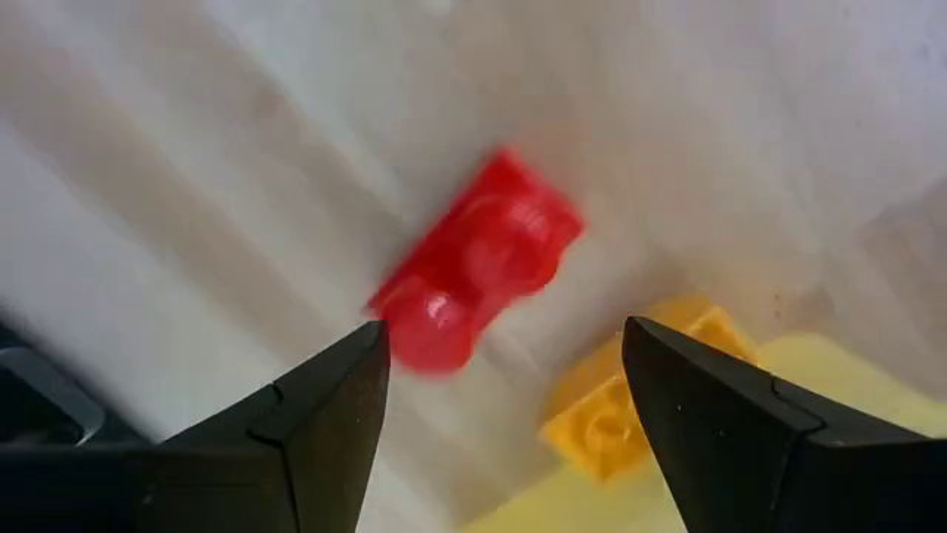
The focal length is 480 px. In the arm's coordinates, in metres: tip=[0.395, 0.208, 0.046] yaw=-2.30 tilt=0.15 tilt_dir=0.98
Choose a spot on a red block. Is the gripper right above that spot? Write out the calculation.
Red block: at (481, 274)
Going straight down, the gripper lands at: (523, 298)
Offset right in the image ≈ -0.012 m
Offset up in the image ≈ 0.007 m
Image right, in the arm's axes = (cos(yaw), sin(yaw)) = (cos(-2.30), sin(-2.30)) = (-0.666, -0.746)
Image up, in the arm's axes = (-sin(yaw), cos(yaw)) = (0.746, -0.666)
Move = offset right × image right + offset up × image up = -0.012 × (-0.666, -0.746) + 0.007 × (0.746, -0.666) = (0.013, 0.004) m
Goal = tip + move = (0.395, 0.208) + (0.013, 0.004) = (0.408, 0.212) m
Distance to move = √(0.013² + 0.004²) = 0.014 m
Lined up (within 0.02 m)? 0.014 < 0.02, so yes
